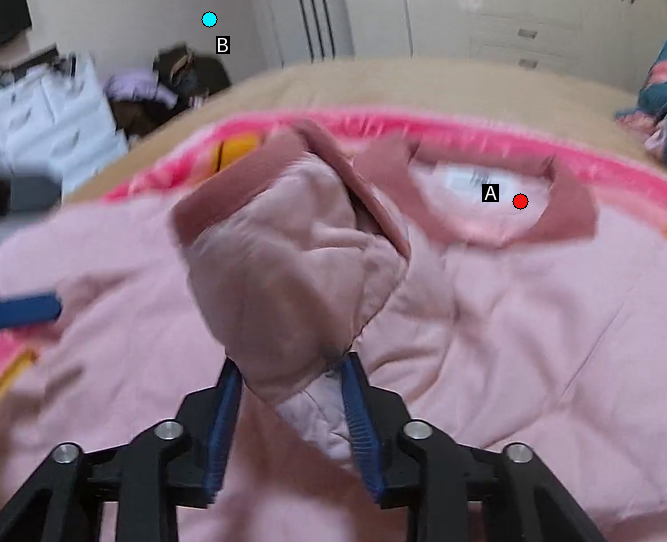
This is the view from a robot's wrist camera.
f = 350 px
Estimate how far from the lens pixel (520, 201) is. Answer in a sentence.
Pixel (520, 201) sits about 27.2cm away.
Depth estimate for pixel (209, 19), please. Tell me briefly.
Roughly 201.5cm from the viewpoint.
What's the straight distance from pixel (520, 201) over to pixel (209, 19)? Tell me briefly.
275.2cm or so.
